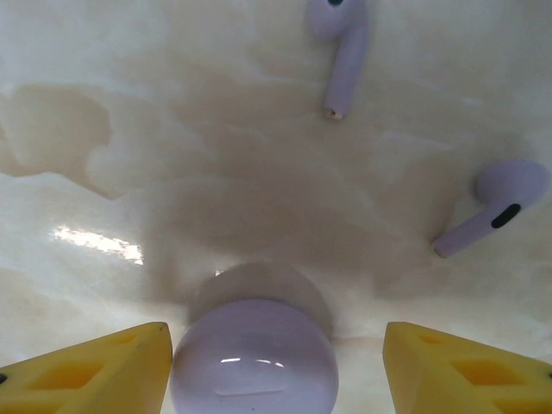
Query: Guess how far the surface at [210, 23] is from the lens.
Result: Roughly 8.1 cm from the viewpoint.
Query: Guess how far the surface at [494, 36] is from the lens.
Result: Roughly 8.3 cm from the viewpoint.
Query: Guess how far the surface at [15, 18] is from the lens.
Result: Roughly 8.0 cm from the viewpoint.
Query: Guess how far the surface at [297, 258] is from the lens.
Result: Roughly 10.1 cm from the viewpoint.
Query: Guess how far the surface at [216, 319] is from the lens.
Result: Roughly 9.3 cm from the viewpoint.
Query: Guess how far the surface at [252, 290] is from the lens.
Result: Roughly 10.4 cm from the viewpoint.
